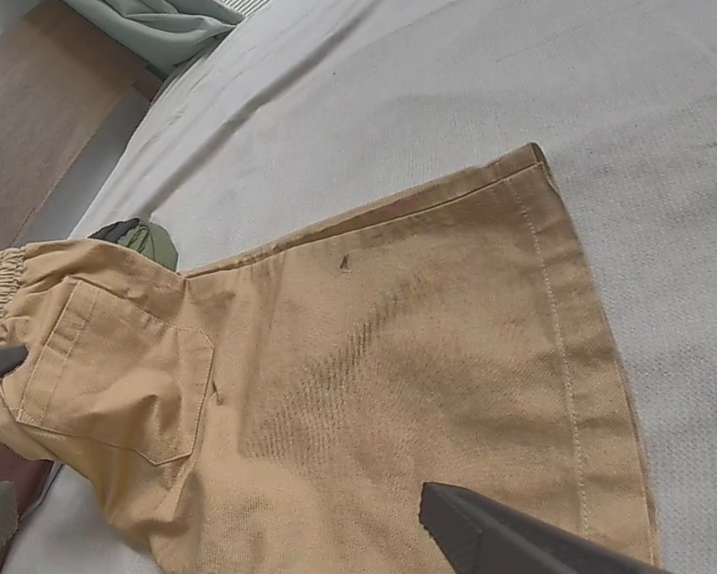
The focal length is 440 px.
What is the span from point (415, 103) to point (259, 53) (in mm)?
534

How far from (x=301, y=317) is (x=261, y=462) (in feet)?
0.30

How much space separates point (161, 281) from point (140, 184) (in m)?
0.48

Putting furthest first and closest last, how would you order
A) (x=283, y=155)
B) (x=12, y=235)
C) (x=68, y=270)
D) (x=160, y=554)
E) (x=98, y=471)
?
(x=12, y=235) > (x=283, y=155) > (x=68, y=270) > (x=98, y=471) > (x=160, y=554)

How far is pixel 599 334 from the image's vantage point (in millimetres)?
182

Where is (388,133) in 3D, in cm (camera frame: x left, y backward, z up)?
(-2.9, -35.8, 12.4)

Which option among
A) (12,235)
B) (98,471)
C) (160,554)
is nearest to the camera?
(160,554)

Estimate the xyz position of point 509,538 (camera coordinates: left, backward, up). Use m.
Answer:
(-0.030, -0.076, -0.045)

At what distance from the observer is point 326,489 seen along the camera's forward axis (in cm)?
21.7

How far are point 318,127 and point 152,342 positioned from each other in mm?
271

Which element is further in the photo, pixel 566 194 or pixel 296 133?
pixel 296 133

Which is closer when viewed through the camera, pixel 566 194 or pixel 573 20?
pixel 566 194

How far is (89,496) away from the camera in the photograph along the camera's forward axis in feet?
1.01

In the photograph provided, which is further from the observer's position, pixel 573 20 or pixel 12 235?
pixel 12 235

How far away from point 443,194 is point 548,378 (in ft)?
0.39

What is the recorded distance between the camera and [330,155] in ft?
1.28

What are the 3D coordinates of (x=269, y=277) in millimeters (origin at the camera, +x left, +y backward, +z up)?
(64, -316, 7)

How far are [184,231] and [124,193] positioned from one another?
360 mm

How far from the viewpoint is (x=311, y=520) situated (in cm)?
20.8

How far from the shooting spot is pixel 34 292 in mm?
260

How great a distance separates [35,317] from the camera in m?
0.25

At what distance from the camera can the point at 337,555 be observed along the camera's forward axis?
19.1cm

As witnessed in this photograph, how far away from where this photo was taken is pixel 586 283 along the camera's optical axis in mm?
195
